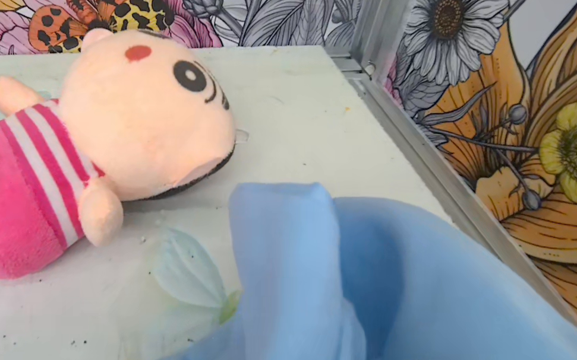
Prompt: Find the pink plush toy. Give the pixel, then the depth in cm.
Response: 73,168, 18.8 centimeters

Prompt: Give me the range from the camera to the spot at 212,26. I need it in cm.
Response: Roughly 43.6 centimeters

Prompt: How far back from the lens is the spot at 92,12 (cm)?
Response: Roughly 37.7 centimeters

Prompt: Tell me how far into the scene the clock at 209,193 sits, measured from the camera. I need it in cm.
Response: Clock not visible

